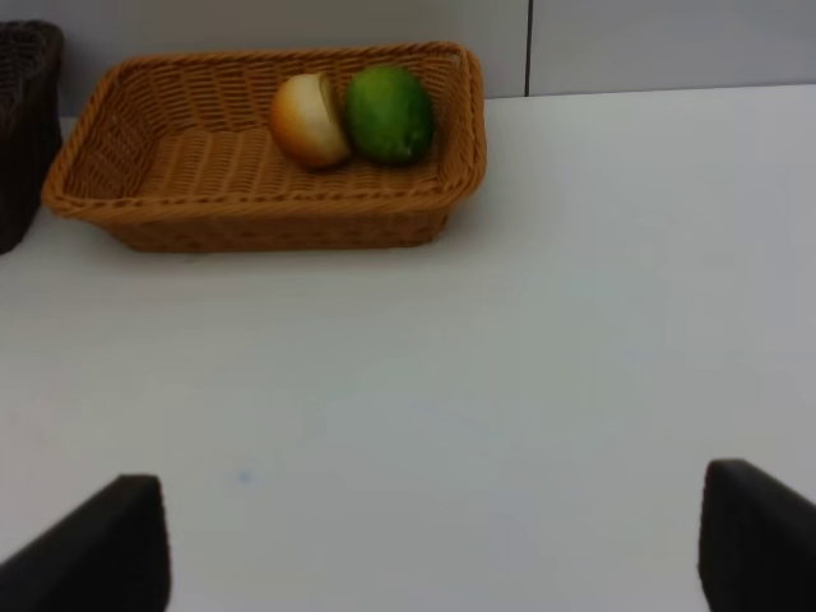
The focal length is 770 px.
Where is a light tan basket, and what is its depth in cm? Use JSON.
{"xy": [193, 179], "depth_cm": 56.9}
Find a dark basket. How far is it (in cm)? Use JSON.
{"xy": [19, 129], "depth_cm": 50.4}
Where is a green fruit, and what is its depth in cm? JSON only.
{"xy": [389, 112], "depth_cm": 52.2}
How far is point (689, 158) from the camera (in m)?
0.556
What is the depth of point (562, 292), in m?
0.474
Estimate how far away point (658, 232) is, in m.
0.504
